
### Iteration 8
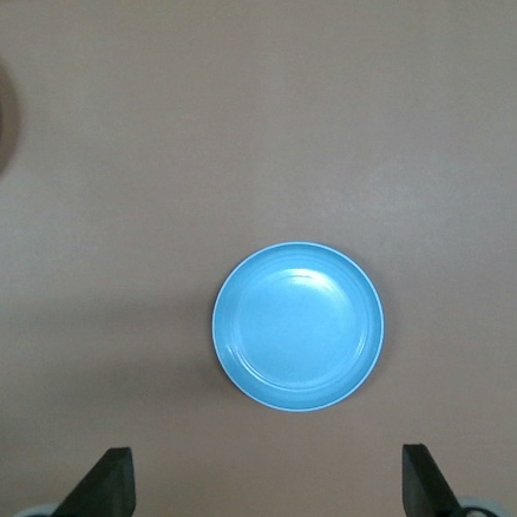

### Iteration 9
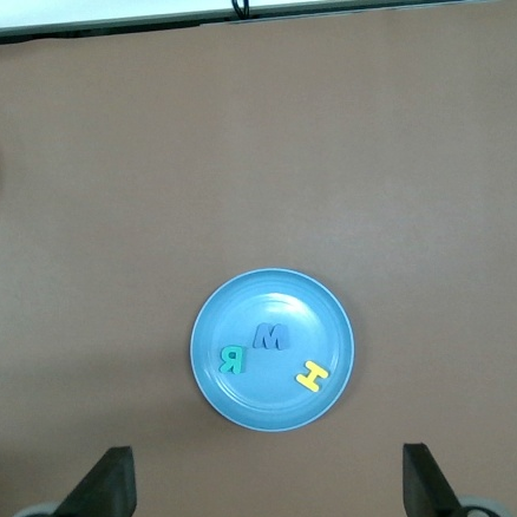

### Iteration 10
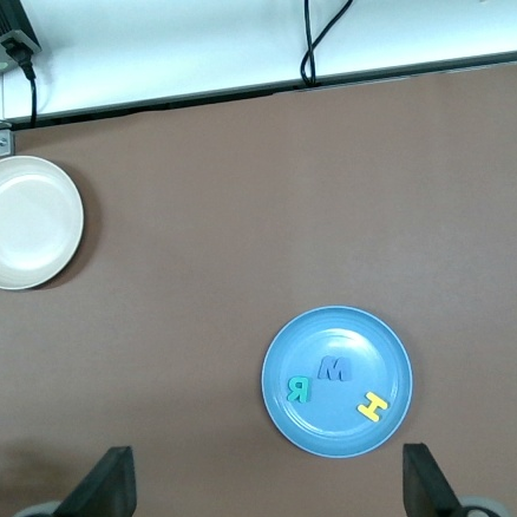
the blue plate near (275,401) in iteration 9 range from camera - 22.3 in.
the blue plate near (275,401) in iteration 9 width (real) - 7.8 in.
